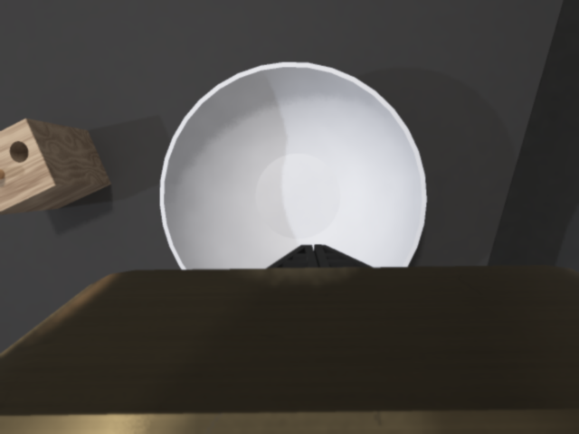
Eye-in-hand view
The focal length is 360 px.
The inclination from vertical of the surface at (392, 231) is 30°.
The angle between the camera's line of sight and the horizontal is 81°.
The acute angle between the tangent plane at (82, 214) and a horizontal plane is 0°.
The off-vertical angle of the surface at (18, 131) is 90°.
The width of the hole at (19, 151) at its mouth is 0.017 meters.
